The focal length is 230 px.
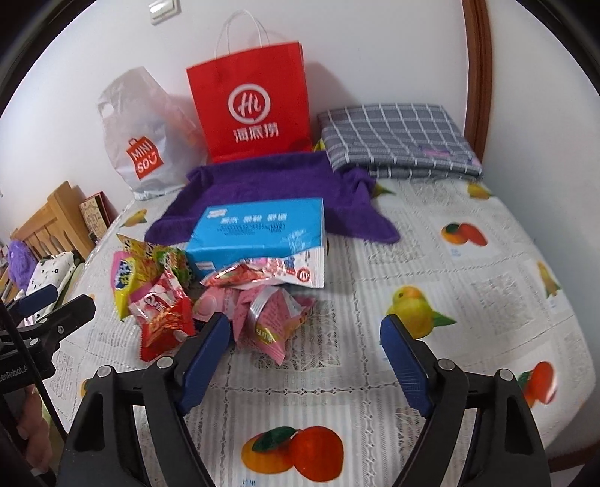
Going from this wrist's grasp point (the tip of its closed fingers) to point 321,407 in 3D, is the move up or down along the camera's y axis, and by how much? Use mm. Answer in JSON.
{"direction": "down", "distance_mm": 91}

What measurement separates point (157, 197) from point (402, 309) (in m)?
0.567

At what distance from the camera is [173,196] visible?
457mm

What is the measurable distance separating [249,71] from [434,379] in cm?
48.8

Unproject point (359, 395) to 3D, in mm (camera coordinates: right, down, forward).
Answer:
(46, 119, 165)

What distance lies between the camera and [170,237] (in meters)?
0.328

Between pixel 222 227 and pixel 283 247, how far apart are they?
0.079 metres

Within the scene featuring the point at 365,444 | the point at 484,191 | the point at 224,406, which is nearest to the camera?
the point at 365,444

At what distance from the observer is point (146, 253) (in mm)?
284

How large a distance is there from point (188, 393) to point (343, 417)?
144mm

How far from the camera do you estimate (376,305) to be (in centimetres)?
22.6

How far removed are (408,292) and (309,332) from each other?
0.115 meters

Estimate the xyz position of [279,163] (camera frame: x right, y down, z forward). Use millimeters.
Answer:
(-52, -187, 448)

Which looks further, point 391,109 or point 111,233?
point 391,109

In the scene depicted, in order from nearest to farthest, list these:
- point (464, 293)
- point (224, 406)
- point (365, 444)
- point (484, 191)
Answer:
point (365, 444)
point (224, 406)
point (464, 293)
point (484, 191)

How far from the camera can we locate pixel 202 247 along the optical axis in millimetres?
233

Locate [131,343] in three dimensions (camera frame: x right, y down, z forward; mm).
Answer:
(-213, 109, 209)

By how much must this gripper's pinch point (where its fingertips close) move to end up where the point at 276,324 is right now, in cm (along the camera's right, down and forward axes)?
(-2.3, 1.7, 4.2)

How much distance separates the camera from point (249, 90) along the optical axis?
0.350 m

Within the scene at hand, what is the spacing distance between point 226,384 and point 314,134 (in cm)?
51.7

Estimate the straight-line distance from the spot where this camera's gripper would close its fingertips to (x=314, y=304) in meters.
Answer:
0.105

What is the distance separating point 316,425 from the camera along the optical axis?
0.494ft

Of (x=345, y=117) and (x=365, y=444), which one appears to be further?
(x=345, y=117)

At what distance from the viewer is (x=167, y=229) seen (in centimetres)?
32.1

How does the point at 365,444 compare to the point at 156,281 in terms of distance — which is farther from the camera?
the point at 156,281

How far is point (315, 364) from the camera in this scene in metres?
0.189

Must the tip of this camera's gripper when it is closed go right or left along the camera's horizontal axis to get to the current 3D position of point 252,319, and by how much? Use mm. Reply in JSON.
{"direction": "left", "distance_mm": 42}
